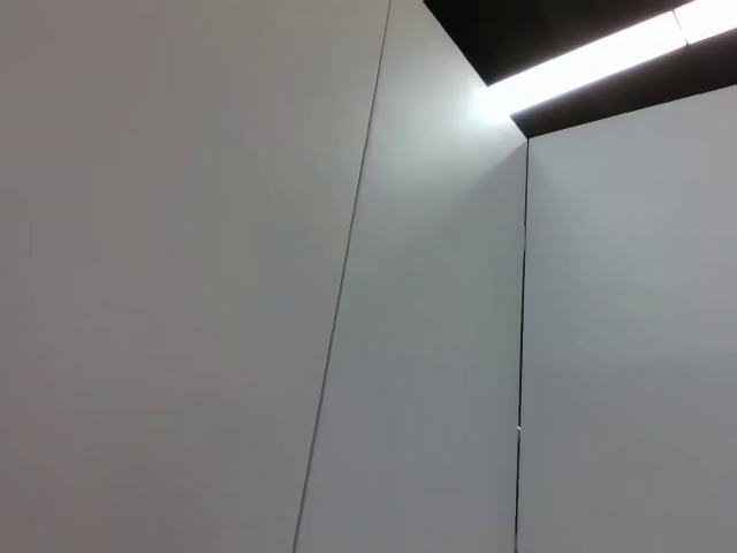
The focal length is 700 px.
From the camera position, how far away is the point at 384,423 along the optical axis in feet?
2.245

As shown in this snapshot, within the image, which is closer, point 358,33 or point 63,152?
point 63,152

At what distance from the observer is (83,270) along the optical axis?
0.451 m

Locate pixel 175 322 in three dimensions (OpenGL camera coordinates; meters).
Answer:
(-0.131, -0.030, -0.499)

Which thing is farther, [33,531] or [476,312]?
[476,312]

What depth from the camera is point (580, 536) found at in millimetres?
857

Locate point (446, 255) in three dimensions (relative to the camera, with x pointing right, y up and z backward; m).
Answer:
(0.105, 0.030, -0.857)

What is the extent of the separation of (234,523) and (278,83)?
37.2cm

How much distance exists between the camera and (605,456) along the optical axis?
0.883 meters

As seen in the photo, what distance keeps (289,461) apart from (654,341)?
557mm

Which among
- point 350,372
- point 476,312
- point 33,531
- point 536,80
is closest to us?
point 33,531

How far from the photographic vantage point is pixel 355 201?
70.6cm

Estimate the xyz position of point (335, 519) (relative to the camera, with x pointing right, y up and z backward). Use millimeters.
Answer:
(-21, -204, -600)

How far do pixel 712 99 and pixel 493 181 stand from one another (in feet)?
1.091

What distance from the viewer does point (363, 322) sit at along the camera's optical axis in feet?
2.240

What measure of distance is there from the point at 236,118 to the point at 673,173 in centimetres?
69.0

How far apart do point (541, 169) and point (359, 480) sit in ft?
2.326

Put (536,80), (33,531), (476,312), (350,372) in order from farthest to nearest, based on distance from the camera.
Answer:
(536,80) > (476,312) > (350,372) > (33,531)

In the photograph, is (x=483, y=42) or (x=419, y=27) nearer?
(x=419, y=27)

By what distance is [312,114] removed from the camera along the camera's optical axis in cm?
66.5

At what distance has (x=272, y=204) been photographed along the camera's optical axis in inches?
23.60

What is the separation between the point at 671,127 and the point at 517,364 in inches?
16.50

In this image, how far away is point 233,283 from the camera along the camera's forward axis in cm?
54.8
